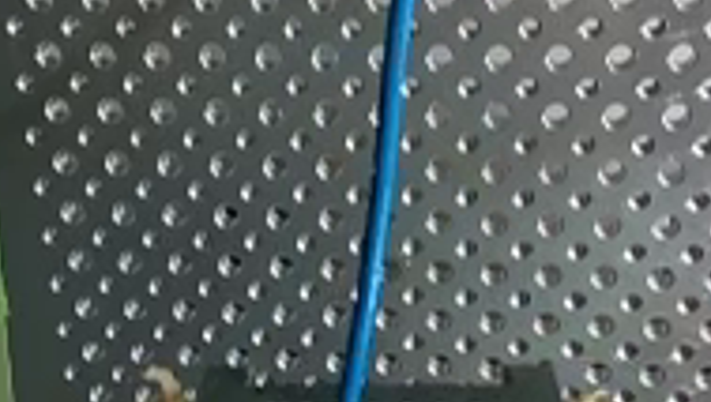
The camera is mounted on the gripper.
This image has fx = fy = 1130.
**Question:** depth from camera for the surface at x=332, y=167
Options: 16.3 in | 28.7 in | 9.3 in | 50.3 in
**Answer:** 16.3 in

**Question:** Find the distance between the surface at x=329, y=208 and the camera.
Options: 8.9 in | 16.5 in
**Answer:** 16.5 in

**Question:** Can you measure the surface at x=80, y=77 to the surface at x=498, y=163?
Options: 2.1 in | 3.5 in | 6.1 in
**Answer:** 6.1 in

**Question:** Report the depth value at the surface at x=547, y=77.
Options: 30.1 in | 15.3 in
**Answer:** 15.3 in

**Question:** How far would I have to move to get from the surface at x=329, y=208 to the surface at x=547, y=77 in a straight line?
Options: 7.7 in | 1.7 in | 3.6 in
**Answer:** 3.6 in

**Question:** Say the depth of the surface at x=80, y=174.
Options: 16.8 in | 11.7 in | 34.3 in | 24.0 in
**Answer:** 16.8 in

